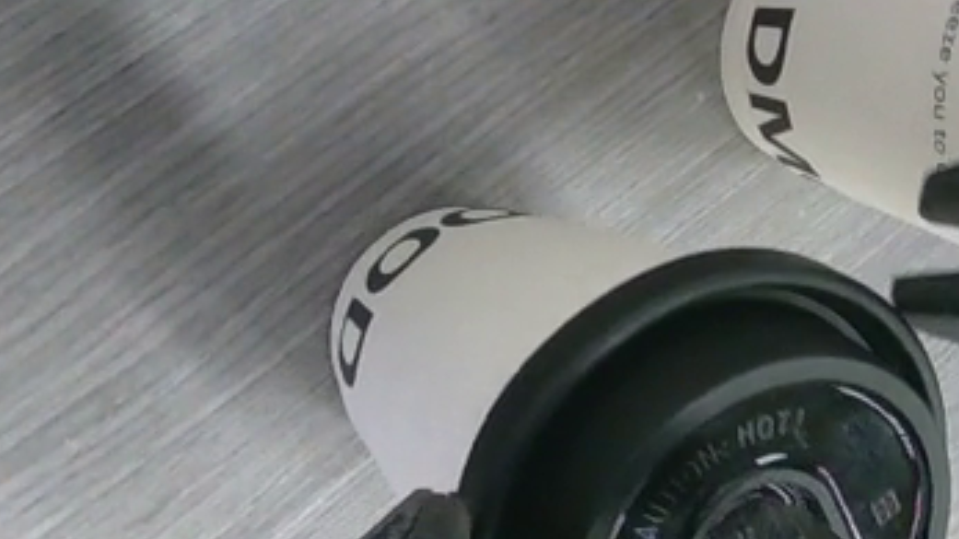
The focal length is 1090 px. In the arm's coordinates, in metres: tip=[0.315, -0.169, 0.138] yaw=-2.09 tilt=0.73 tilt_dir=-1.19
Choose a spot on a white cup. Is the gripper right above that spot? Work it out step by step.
White cup: pixel (910, 42)
Spot straight below the gripper: (608, 511)
Error right in the image ≈ 0.092 m
Error up in the image ≈ 0.059 m
Image right, in the arm's axes = (cos(yaw), sin(yaw)) = (cos(-2.09), sin(-2.09)) = (-0.496, -0.868)
Image up, in the arm's axes = (-sin(yaw), cos(yaw)) = (0.868, -0.496)
Move = error right * image right + error up * image up = 0.092 * (-0.496, -0.868) + 0.059 * (0.868, -0.496) = (0.006, -0.109) m
Goal = tip + move = (0.315, -0.169) + (0.006, -0.109) = (0.321, -0.278) m
Distance to move = sqrt(0.006^2 + (-0.109)^2) = 0.109 m
Lined up (within 0.02 m)? 0.109 >= 0.02, so no
